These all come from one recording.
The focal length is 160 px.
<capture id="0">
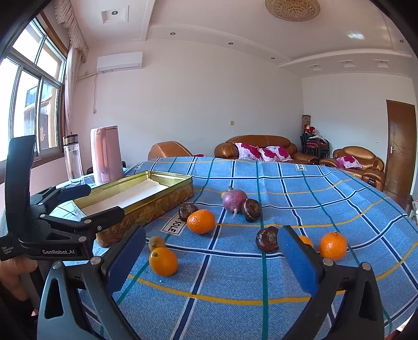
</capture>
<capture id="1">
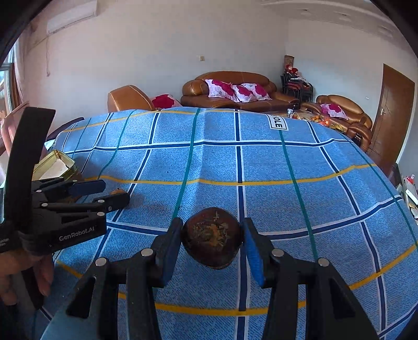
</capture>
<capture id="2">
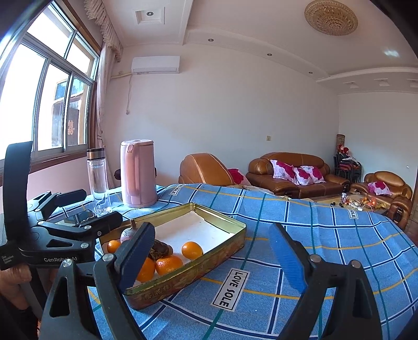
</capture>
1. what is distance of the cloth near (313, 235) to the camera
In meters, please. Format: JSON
{"estimate_m": 0.333}
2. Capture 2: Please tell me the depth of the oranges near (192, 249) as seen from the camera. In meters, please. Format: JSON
{"estimate_m": 0.276}
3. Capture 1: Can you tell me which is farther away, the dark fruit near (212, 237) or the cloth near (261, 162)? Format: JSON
{"estimate": "cloth"}
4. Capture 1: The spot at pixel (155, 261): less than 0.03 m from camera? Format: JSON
{"estimate": false}
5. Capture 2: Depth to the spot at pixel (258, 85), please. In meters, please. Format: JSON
{"estimate_m": 2.536}
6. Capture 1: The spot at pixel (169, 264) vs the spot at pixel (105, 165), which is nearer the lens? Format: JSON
{"estimate": "spot at pixel (169, 264)"}
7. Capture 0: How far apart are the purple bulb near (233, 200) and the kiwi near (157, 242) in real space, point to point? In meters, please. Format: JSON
{"estimate_m": 0.163}
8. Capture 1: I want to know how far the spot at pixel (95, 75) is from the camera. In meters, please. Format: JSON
{"estimate_m": 1.425}
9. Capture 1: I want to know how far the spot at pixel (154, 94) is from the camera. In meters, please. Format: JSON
{"estimate_m": 2.130}
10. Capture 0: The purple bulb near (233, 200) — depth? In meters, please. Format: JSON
{"estimate_m": 0.305}
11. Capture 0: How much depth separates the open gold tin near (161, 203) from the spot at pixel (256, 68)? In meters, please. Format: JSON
{"estimate_m": 2.556}
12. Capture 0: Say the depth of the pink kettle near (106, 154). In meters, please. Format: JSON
{"estimate_m": 0.500}
